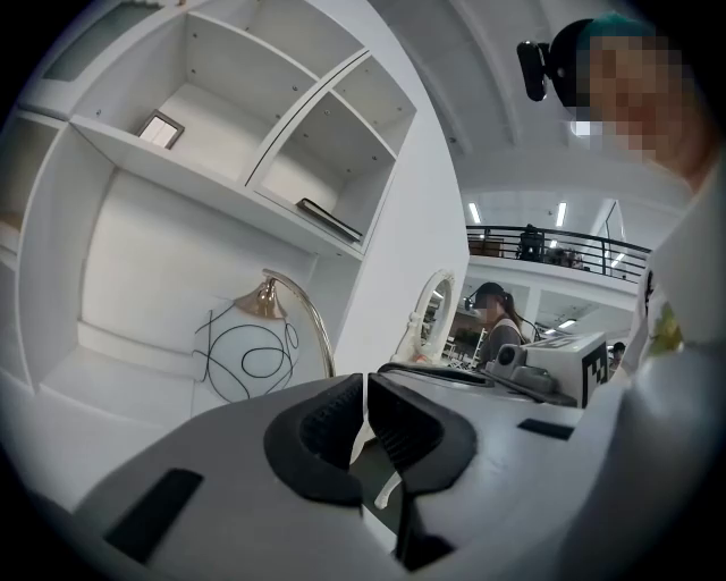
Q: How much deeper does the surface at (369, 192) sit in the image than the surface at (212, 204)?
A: 0.148 m.
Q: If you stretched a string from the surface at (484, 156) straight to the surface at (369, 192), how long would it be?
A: 5.223 m.
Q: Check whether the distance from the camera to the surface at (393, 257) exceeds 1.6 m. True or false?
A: False.
